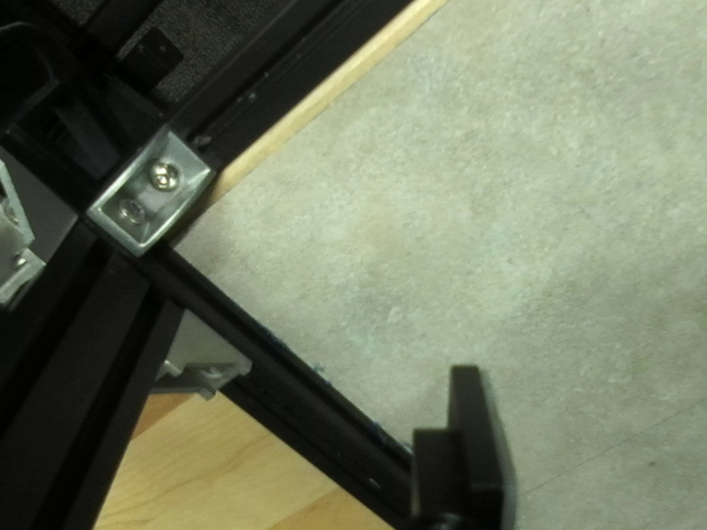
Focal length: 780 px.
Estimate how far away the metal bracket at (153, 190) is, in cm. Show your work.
Real span ≈ 3.4 cm
Edges: (112, 235), (192, 149)
Span in pixels = √((192 − 112)² + (235 − 149)²) = 117 px
Distance = focal length × real span / span in pixels = 780 × 3.4 / 117 = 22.7 cm
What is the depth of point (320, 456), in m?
0.282
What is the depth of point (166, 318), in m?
0.230
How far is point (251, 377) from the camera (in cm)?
25.9
